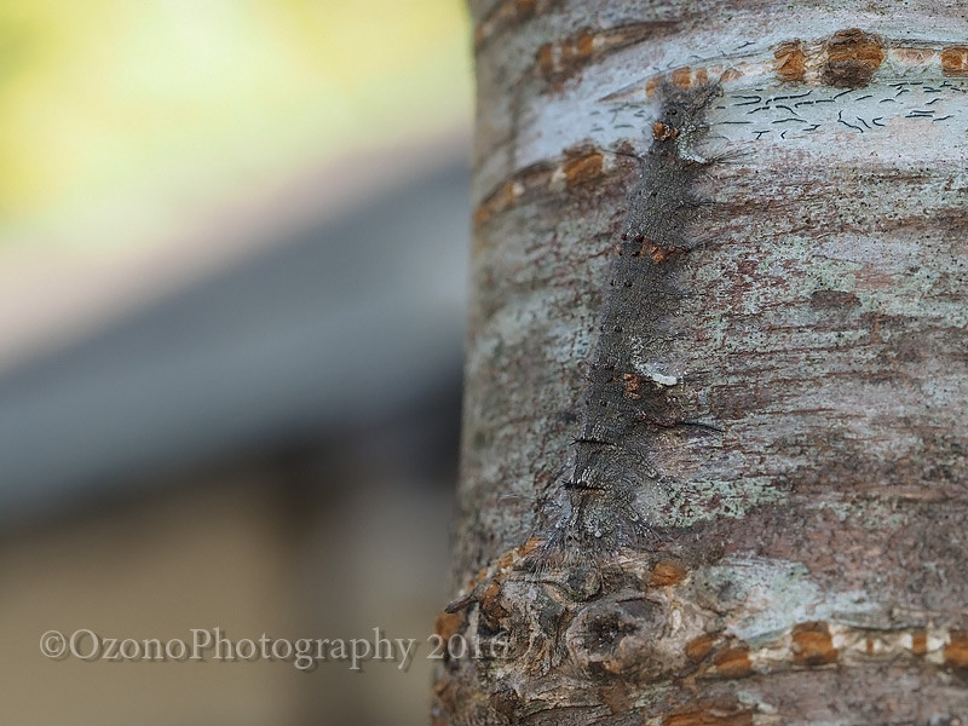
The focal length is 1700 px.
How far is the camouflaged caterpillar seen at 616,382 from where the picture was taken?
19.5 cm.
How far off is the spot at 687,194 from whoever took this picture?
20.0 cm.
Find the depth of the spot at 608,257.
20.7 cm.
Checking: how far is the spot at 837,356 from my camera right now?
18.8 cm.
